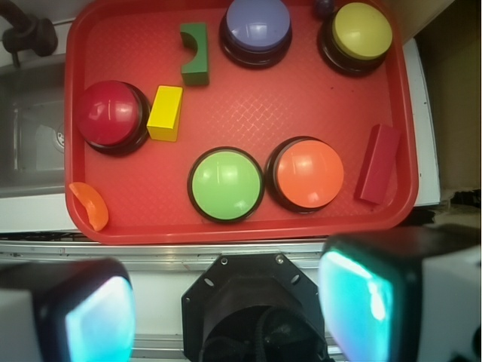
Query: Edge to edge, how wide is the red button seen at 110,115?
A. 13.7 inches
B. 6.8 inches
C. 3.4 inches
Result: C
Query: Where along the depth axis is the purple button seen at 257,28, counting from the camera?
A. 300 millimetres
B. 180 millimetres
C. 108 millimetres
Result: A
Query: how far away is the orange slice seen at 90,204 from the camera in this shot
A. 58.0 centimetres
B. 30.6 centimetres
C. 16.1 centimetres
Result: B
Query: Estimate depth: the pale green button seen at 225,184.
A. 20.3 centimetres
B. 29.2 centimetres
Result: B
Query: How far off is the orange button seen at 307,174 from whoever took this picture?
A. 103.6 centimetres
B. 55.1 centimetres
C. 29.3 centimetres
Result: C
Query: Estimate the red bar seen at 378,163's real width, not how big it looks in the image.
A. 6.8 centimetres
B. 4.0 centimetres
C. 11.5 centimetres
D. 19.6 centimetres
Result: B
